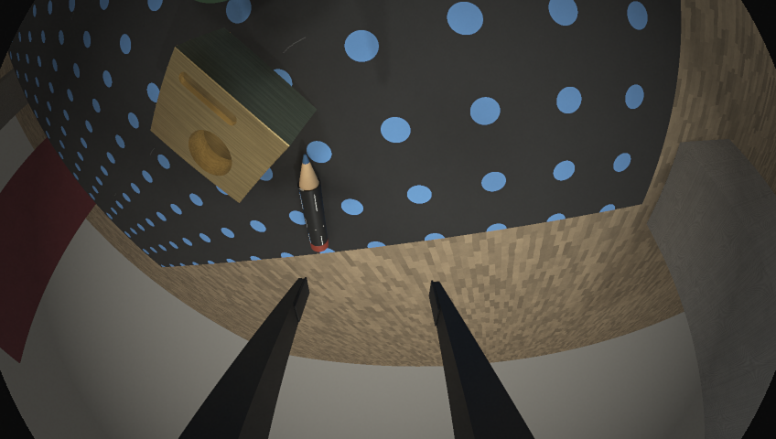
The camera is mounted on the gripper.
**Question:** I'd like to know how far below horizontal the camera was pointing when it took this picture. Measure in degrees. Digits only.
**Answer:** 42

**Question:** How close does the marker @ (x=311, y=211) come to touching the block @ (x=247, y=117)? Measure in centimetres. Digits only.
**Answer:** 1.5

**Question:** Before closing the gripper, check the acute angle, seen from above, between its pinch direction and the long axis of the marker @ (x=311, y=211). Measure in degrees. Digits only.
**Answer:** 86

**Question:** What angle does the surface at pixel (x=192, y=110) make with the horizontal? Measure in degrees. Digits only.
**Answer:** 0

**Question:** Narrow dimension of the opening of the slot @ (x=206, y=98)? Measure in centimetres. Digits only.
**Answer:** 0.8

